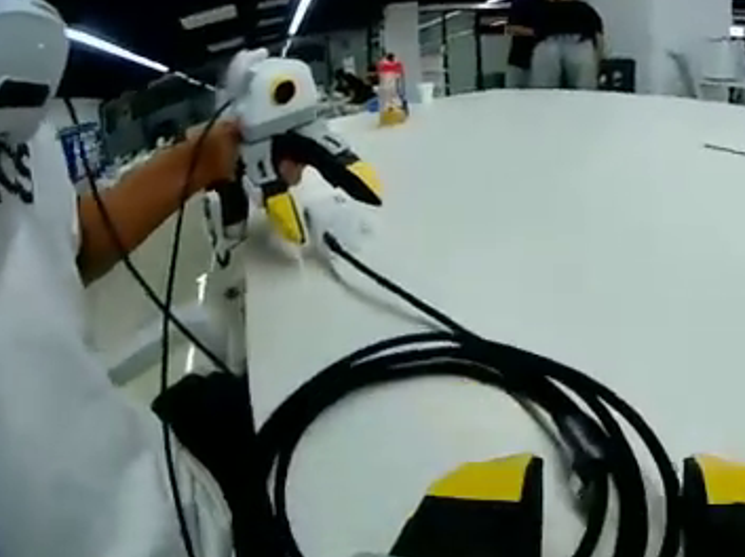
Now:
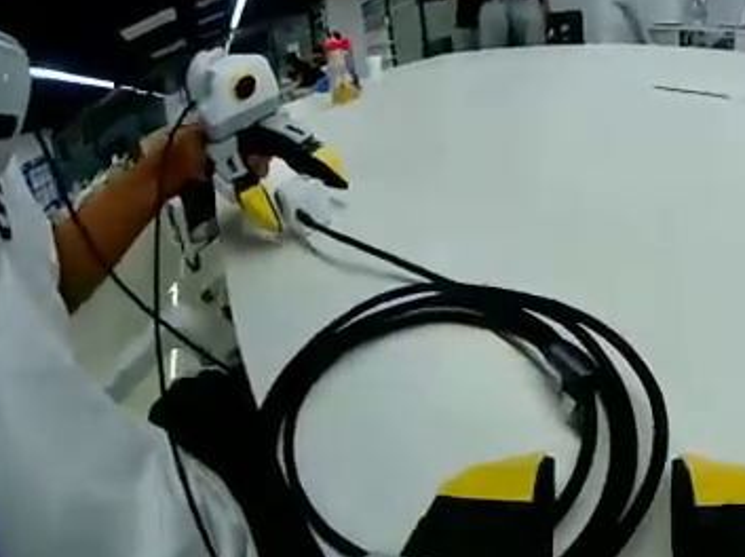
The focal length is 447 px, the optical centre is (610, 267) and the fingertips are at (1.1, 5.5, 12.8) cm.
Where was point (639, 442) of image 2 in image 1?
[649, 534]
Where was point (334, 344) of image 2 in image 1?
[342, 382]
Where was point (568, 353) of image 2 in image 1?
[584, 429]
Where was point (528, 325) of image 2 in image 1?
[545, 393]
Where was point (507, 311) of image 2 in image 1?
[527, 375]
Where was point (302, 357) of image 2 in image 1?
[311, 387]
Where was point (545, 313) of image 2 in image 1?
[565, 382]
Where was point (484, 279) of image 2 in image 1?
[507, 336]
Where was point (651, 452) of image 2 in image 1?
[661, 544]
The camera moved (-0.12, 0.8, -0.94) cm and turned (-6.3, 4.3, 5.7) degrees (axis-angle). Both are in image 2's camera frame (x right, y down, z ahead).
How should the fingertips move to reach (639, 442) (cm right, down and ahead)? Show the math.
Same point in image 1: (649, 534)
Lens distortion: too large to triangulate
Depth ≈ 13.6 cm
Right of the camera ≈ 0.9 cm
Down from the camera ≈ 5.6 cm
From the fingertips = (right, down, depth) - fingertips = (0.9, 5.6, 13.6) - (1.1, 5.5, 12.8) = (-0.2, 0.1, 0.8) cm
Between the fingers? maybe
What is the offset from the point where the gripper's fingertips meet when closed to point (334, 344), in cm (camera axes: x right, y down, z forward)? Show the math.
Same point in image 1: (342, 382)
Lens distortion: too large to triangulate
Depth ≈ 17.4 cm
Right of the camera ≈ -12.6 cm
Down from the camera ≈ 3.5 cm
From the fingertips = (right, down, depth) - fingertips = (-12.6, 3.5, 17.4) - (1.1, 5.5, 12.8) = (-13.7, -2.0, 4.6) cm
Between the fingers? no
